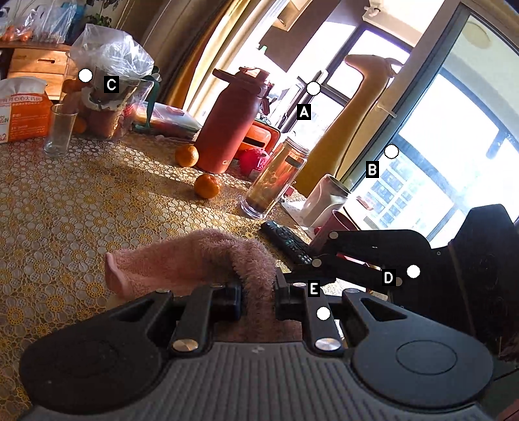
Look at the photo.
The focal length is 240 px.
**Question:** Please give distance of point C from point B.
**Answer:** 113.3 inches

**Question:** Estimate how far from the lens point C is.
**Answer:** 12.0 inches

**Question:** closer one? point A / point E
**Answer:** point E

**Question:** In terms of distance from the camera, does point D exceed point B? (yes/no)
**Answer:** no

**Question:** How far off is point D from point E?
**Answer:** 4.7 inches

